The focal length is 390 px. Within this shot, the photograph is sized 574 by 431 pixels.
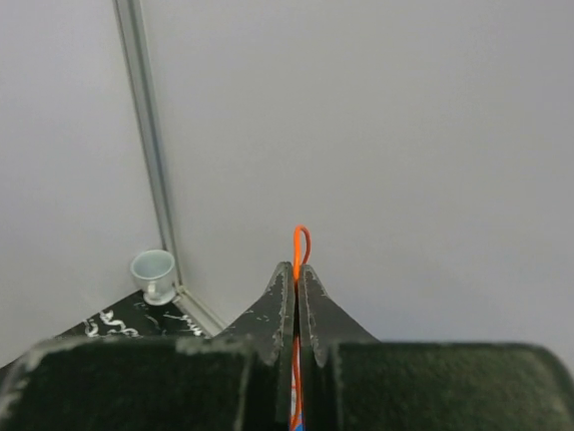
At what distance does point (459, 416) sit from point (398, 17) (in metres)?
0.353

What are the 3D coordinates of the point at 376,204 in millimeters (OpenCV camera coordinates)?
(96, -11, 422)

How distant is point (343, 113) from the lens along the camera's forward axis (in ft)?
1.323

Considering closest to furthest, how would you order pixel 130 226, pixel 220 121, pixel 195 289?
pixel 220 121, pixel 130 226, pixel 195 289

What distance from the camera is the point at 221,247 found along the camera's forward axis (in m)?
0.725

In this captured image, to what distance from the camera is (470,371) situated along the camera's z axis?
0.032 metres

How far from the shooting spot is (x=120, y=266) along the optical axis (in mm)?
820

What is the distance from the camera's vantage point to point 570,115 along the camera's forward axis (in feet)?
0.860

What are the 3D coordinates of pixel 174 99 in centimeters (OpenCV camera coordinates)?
(-17.7, -18.3, 62.7)

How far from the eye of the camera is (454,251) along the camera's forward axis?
375mm

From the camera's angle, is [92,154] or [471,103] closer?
[471,103]

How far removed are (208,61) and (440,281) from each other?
15.72 inches

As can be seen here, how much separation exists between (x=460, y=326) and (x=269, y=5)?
395mm

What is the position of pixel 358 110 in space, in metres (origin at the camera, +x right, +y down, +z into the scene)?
(0.071, -0.104, 0.388)

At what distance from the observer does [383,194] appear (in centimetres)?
40.9

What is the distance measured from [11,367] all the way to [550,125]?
0.901 metres

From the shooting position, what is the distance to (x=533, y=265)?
0.324 meters

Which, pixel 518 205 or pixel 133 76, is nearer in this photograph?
pixel 518 205

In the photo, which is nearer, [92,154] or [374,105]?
[374,105]

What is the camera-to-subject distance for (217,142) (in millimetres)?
591

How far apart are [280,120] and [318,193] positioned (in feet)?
0.324

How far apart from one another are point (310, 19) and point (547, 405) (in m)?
0.412

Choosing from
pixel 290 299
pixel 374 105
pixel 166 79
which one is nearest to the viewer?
pixel 290 299
